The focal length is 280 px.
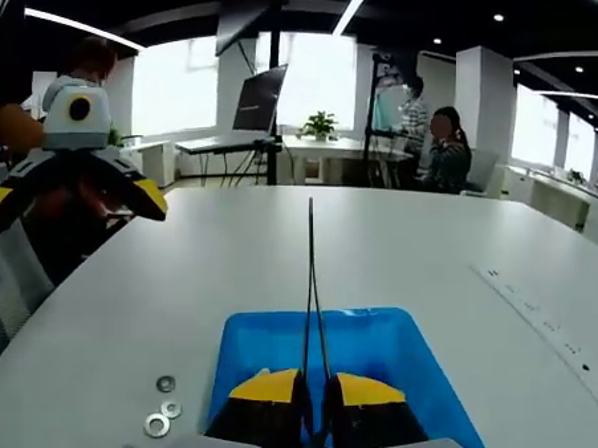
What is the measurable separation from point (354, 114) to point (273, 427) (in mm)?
4587

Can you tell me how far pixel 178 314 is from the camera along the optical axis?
24.5 cm

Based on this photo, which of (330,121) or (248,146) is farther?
(330,121)

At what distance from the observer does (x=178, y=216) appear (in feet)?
1.699

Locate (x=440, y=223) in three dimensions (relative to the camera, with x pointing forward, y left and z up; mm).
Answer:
(519, -287, 5)

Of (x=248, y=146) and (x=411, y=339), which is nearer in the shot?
(x=411, y=339)

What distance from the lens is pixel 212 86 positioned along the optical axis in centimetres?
405.8

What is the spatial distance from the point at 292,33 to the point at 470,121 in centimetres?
302.7

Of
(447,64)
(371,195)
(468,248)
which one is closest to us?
(468,248)

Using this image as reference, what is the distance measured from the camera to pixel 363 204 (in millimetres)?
619

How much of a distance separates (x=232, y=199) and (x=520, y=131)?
17.248ft

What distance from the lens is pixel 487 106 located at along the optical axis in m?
3.148

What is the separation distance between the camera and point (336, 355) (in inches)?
7.21

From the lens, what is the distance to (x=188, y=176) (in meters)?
4.470

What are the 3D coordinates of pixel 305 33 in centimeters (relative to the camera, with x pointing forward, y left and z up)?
(371.1, -4.5, 303.4)

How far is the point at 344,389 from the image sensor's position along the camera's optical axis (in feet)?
0.281

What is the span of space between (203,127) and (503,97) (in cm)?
475.4

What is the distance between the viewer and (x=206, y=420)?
0.464 ft

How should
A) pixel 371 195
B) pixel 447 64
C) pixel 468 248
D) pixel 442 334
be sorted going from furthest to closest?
pixel 447 64
pixel 371 195
pixel 468 248
pixel 442 334

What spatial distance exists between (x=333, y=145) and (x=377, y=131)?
2.418 ft

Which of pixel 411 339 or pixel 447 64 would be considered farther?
pixel 447 64

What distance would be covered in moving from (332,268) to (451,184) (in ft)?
5.956

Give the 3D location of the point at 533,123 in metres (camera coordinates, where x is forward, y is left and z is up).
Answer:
(3.563, -4.234, 1.987)
